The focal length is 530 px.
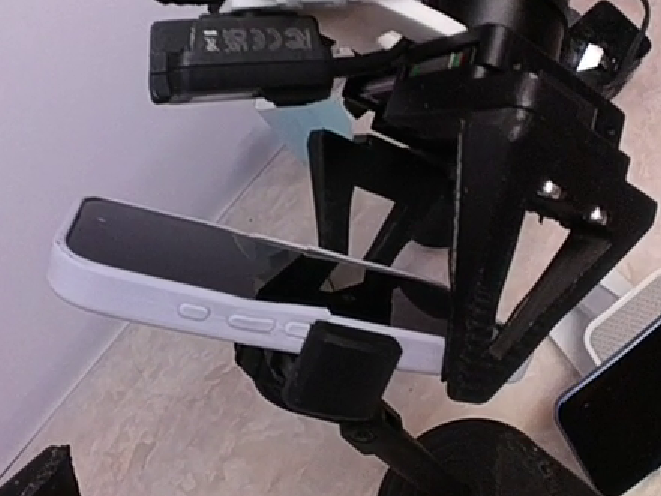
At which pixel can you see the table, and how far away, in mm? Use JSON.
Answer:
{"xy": [188, 481], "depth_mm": 416}

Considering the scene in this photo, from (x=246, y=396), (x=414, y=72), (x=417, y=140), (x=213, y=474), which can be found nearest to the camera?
(x=414, y=72)

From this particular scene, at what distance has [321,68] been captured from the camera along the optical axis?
0.15 metres

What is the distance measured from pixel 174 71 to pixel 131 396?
1.577 feet

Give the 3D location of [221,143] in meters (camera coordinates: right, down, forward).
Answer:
(-0.149, -0.143, 0.702)

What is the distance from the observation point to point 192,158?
67.9cm

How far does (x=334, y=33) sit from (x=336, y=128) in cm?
41.8

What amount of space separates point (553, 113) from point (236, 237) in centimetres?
11.0

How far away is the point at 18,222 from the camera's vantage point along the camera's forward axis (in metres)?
0.55

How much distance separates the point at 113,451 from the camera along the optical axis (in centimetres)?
48.7

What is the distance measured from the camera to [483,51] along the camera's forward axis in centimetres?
13.3

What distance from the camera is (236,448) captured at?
1.373 ft

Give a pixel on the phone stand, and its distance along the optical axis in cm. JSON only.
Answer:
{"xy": [348, 369], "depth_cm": 13.5}

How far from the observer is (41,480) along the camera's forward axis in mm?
76

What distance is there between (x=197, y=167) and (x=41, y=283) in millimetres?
257

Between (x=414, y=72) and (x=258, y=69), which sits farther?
(x=414, y=72)

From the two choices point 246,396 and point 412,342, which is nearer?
point 412,342

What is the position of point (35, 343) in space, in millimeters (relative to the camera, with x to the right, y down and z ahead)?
(-369, 127, 590)

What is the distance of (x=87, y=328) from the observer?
2.081 feet
